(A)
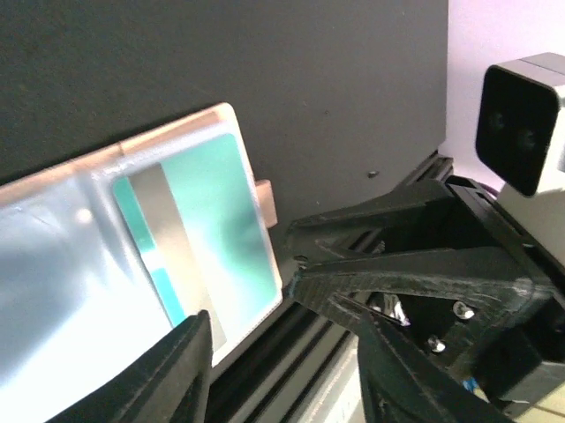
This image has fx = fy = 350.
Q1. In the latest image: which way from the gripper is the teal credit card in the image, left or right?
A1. left

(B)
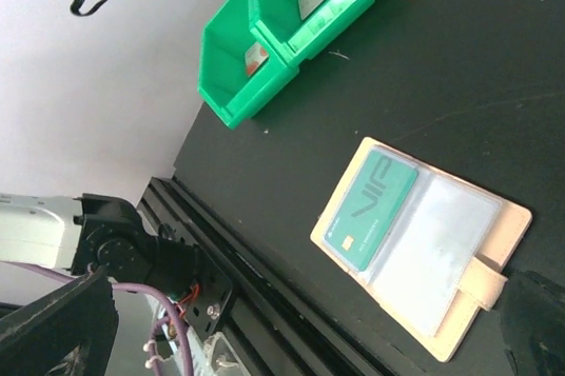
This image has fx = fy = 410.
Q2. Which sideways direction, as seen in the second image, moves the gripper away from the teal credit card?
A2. left

